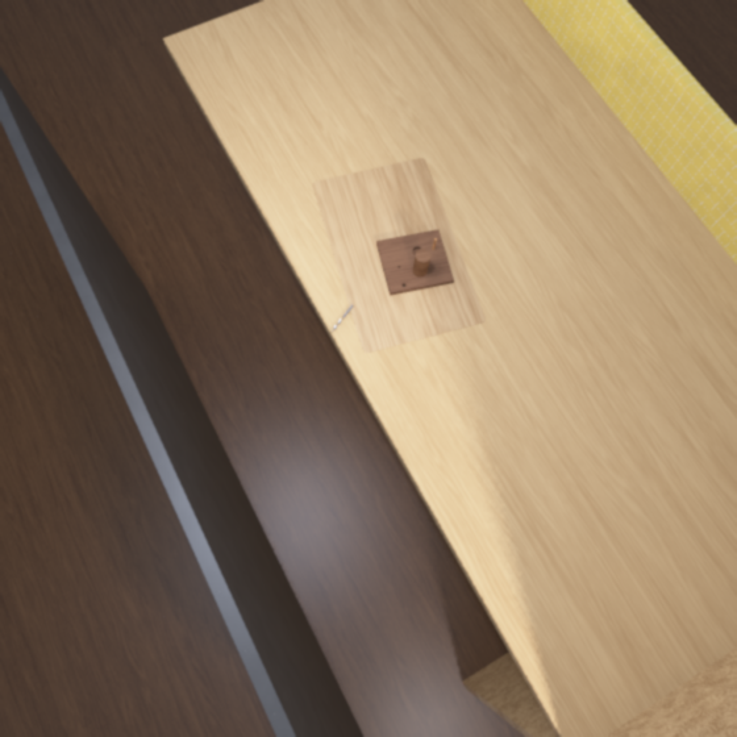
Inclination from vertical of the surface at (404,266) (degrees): 89°
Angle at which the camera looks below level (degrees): 71°
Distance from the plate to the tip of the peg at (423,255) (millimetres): 56 mm
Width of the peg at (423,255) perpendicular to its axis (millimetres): 27 mm
